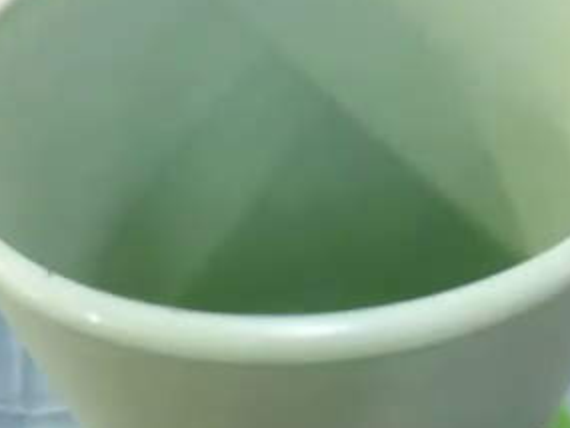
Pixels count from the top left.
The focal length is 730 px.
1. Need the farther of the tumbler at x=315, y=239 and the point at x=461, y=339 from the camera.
tumbler at x=315, y=239
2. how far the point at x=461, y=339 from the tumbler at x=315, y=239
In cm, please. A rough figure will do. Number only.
9
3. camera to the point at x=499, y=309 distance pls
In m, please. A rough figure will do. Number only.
0.05
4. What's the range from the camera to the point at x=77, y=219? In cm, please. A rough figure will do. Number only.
11
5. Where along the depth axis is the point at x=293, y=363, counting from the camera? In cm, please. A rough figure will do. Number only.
5
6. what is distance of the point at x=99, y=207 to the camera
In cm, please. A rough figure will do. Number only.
11
